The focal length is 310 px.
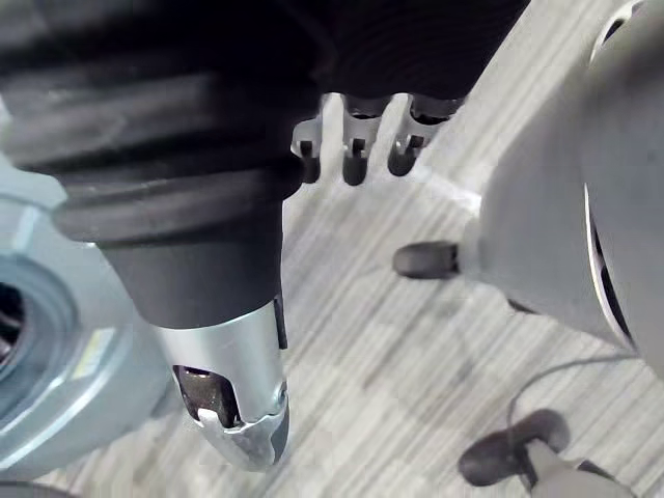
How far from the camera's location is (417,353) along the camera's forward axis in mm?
572

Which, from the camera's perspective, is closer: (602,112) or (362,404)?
(602,112)

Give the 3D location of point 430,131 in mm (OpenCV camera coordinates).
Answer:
(49, -58, 141)

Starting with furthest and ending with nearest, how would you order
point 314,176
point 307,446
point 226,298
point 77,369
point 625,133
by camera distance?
point 307,446 → point 77,369 → point 314,176 → point 625,133 → point 226,298

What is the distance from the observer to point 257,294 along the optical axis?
66mm

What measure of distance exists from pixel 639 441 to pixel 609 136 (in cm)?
64.6

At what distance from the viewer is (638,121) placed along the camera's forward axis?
3.87 inches

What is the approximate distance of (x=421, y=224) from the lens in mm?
572

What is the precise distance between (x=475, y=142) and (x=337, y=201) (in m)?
0.267

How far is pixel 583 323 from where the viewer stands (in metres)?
0.154

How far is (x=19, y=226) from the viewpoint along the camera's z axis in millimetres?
303

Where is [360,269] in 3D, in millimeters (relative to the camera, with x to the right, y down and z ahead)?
(73, 20, 600)

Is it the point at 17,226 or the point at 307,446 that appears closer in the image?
the point at 17,226

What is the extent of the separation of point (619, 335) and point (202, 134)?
0.597 feet

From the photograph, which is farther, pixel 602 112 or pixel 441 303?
pixel 441 303

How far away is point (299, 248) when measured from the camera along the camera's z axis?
0.633 metres

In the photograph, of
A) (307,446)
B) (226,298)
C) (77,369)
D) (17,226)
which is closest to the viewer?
(226,298)

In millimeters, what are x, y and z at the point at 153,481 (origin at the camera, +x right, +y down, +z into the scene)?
(-391, 516, 712)

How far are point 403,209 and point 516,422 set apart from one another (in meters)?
0.420

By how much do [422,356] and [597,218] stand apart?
0.487 metres

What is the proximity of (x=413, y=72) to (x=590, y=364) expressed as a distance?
63.9 cm

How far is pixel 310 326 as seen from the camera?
24.54 inches

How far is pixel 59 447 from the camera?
1.602 ft
